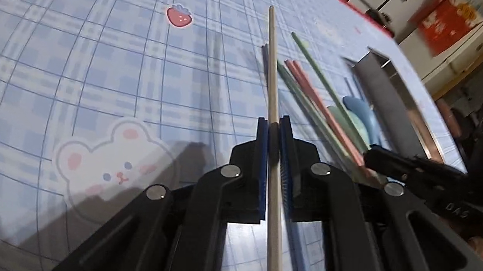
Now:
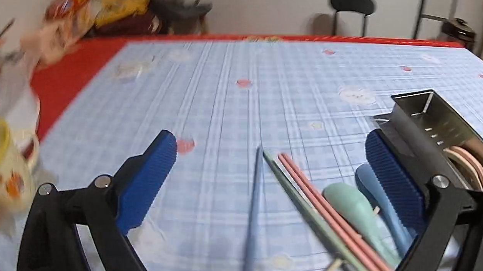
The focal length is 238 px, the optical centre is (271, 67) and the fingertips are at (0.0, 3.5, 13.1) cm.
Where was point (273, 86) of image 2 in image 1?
out of view
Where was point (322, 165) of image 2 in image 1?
[319, 85]
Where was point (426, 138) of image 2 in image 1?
[397, 96]
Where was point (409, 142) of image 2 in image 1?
[373, 92]
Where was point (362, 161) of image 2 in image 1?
[346, 94]
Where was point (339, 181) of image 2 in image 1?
[334, 105]
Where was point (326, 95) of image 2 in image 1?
[306, 20]
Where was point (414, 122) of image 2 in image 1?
[387, 79]
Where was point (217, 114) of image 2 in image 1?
out of view
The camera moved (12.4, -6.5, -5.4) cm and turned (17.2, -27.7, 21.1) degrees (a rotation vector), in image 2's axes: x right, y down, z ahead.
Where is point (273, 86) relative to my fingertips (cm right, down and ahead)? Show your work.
In image 1: out of view, so can't triangulate
Depth ≈ 39.3 cm
Right of the camera = (x - centre x) * depth / focal length = (273 - 271) * 39.3 / 238 = 0.3 cm
Down from the camera = (y - centre y) * depth / focal length = (86 - 67) * 39.3 / 238 = 3.1 cm
Offset = (right, down, depth) - fingertips = (0.3, 3.1, 39.3) - (0.0, 3.5, 13.1) = (0.3, -0.4, 26.2) cm
Between the fingers? no
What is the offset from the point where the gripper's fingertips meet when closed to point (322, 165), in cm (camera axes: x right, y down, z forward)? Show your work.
In image 1: (319, 85)
Lens distortion: small
Corrected for the turn = (319, 85) rotated by (-17.2, 27.7, -21.1) degrees = (493, 124)
Parallax in x = 493 - 322 = 171 px
Pixels from centre = 493 - 271 = 222 px
Depth = (focal length * move right - pixels from centre * move ahead) / parallax = (238 * 12.4 - 222 * (-5.4)) / 171 = (2951.2 - (-1198.8)) / 171 = 4150 / 171 = 24.3 cm
Right of the camera ≈ 5.7 cm
Down from the camera ≈ 10.9 cm
Offset = (right, down, depth) - fingertips = (5.7, 10.9, 24.3) - (0.0, 3.5, 13.1) = (5.7, 7.4, 11.2) cm
Between the fingers? no
